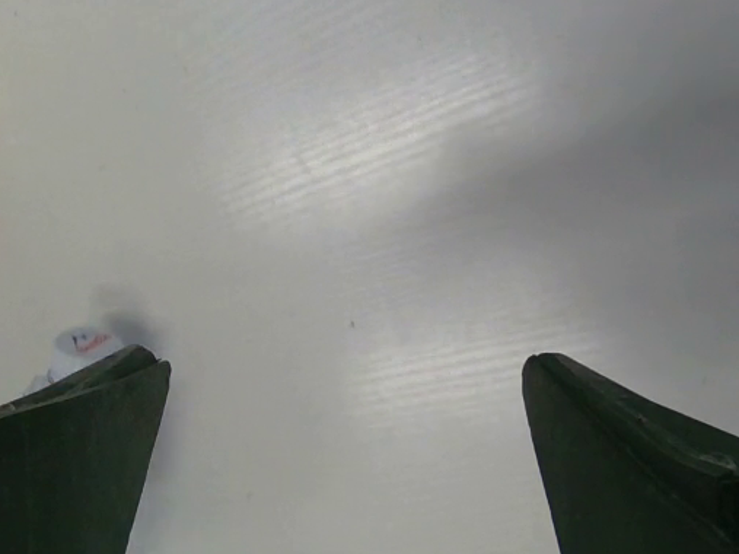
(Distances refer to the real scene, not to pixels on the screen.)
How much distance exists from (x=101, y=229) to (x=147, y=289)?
0.122ft

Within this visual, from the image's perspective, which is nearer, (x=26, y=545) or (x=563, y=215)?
(x=26, y=545)

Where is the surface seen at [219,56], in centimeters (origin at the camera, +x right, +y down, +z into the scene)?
(-6.4, -9.3, 26.4)

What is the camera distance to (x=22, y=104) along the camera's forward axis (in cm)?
29.7

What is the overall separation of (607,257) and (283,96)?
14.5 centimetres

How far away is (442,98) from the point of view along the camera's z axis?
245mm

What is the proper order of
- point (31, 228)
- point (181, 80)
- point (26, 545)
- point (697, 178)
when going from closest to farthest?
point (26, 545)
point (697, 178)
point (181, 80)
point (31, 228)

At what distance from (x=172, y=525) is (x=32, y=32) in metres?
0.263

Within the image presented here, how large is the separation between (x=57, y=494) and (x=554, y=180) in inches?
7.95

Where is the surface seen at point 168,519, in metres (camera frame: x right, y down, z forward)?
(-0.112, 0.135, 0.345)

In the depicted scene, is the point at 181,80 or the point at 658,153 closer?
the point at 658,153

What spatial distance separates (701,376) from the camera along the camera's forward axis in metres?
0.248

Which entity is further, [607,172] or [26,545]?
[607,172]

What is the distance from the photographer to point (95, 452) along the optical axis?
110mm

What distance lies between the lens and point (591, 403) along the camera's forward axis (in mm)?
110

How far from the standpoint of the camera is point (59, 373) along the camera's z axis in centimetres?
28.2

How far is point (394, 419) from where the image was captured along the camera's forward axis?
289 mm

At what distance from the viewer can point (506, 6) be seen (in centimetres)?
23.0

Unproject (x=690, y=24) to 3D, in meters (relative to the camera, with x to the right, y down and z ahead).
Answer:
(0.109, -0.086, 0.217)

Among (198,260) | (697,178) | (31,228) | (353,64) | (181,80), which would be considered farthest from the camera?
(31,228)

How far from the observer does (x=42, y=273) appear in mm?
322

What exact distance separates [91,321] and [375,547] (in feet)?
0.608

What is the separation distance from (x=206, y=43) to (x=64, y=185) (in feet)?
0.343
